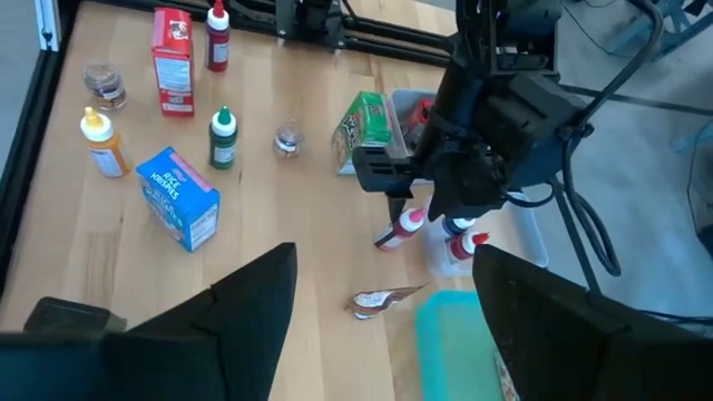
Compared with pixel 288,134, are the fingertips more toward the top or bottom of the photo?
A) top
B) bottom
B
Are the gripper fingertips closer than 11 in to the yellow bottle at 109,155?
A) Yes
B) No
B
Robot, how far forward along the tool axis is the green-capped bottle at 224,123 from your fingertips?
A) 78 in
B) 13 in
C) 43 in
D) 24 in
B
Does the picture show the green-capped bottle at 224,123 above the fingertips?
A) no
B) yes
B
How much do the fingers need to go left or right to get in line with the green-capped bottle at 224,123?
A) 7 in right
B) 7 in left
B
